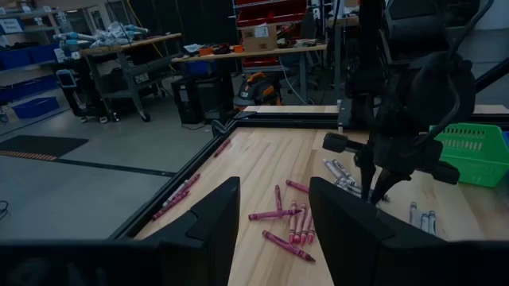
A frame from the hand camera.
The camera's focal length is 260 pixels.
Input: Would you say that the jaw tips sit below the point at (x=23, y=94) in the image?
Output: Yes.
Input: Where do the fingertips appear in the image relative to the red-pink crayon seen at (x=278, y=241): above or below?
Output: In the image, the fingertips are above the red-pink crayon seen at (x=278, y=241).
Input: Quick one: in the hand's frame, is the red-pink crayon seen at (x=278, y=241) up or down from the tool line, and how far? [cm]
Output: You'd move 21.3 centimetres down.
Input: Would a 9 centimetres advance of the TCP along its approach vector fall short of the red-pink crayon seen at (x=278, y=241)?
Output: Yes.
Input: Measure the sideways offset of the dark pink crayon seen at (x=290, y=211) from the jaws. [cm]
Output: Approximately 4.7 centimetres right.
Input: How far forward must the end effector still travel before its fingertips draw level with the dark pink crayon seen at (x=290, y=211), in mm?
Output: Something like 276 millimetres.
